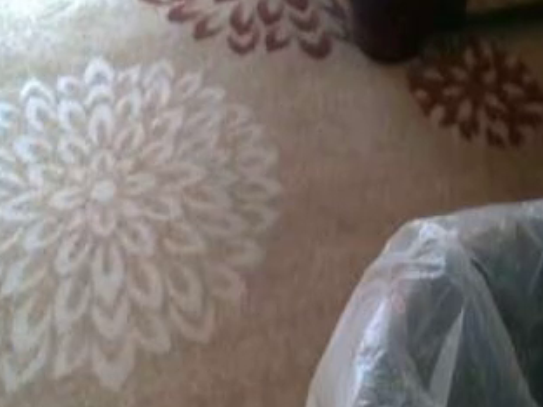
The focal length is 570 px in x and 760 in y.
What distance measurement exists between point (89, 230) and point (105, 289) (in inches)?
2.80

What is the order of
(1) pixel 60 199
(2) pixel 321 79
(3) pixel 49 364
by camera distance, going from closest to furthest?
(3) pixel 49 364 → (1) pixel 60 199 → (2) pixel 321 79

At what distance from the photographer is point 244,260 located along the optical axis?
2.132ft

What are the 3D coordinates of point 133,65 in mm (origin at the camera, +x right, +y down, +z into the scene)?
(-191, -143, 838)

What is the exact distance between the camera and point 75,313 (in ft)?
2.013

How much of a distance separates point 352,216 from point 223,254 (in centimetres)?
15.6

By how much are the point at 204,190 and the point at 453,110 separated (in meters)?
0.360

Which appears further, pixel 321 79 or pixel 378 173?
pixel 321 79

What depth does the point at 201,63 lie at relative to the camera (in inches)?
33.12

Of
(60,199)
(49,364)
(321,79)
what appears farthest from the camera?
(321,79)

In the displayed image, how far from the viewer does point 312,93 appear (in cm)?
81.1

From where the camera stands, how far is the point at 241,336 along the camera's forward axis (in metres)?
0.594

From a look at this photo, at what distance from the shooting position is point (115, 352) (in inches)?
23.08

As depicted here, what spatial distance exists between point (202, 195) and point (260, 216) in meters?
0.075

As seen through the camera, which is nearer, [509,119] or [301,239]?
[301,239]

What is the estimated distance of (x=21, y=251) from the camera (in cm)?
65.8

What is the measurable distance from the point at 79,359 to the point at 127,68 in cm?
35.7

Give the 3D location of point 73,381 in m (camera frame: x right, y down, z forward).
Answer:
(-0.194, 0.133, 0.569)

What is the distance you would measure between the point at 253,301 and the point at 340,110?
27.4 cm

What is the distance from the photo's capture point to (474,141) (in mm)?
760

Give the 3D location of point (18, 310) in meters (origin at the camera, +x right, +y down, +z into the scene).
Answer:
(-0.264, 0.086, 0.616)

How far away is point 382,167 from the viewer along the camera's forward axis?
725mm

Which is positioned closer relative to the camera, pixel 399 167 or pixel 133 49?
pixel 399 167
